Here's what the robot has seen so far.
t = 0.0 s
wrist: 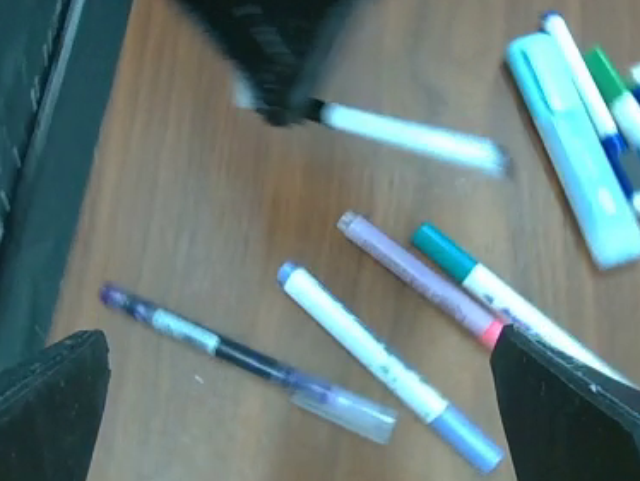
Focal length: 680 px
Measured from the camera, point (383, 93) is 338 mm away.
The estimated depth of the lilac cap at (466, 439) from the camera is 276 mm.
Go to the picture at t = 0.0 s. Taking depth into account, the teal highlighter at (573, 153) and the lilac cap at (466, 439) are 138 mm apart.
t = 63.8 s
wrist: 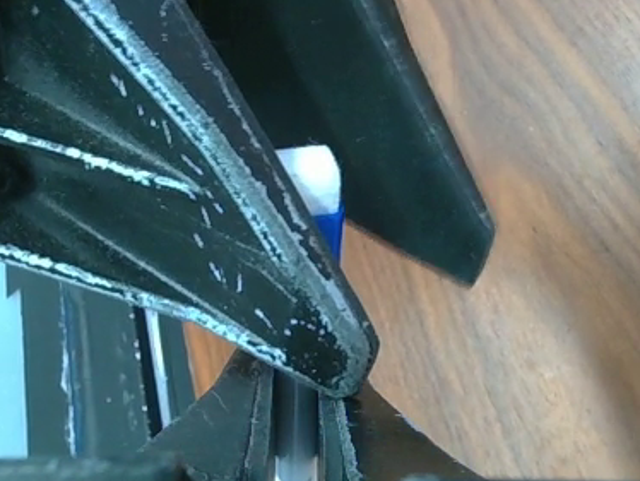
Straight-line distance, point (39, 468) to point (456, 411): 240 mm.
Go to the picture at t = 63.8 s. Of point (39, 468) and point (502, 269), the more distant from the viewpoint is point (502, 269).
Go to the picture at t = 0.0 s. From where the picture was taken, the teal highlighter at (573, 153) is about 311 mm away.
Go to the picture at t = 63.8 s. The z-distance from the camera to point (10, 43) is 106 mm.
